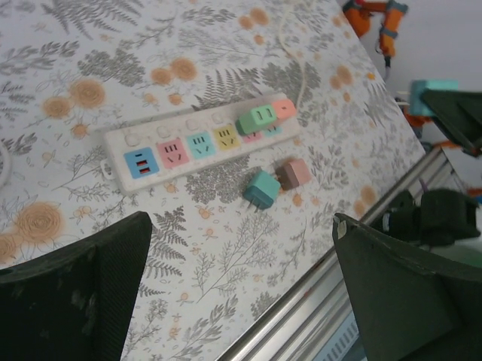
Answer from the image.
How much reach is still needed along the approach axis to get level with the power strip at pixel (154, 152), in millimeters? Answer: 184 mm
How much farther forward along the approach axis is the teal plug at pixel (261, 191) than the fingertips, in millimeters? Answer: 186 mm
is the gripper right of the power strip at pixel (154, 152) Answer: yes
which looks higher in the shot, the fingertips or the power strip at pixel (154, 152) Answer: the power strip at pixel (154, 152)
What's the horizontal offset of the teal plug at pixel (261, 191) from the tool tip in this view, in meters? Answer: right by 0.031 m
